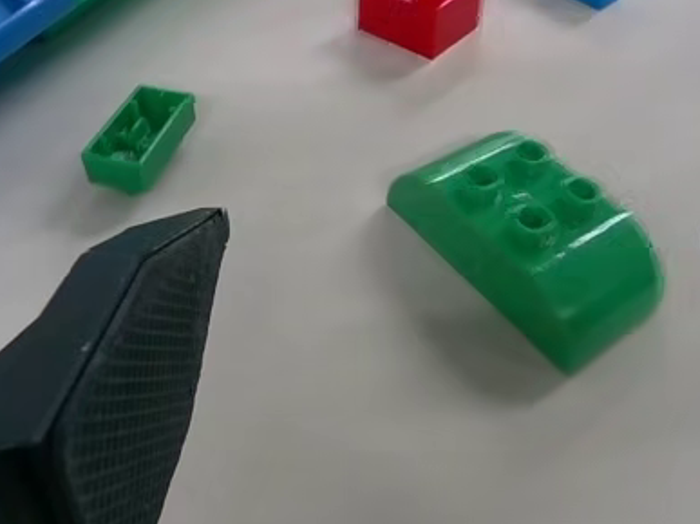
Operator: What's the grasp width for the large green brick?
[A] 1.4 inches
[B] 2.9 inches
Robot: [A] 1.4 inches
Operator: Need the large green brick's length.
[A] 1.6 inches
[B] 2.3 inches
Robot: [B] 2.3 inches
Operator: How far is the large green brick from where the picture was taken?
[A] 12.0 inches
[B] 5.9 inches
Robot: [B] 5.9 inches
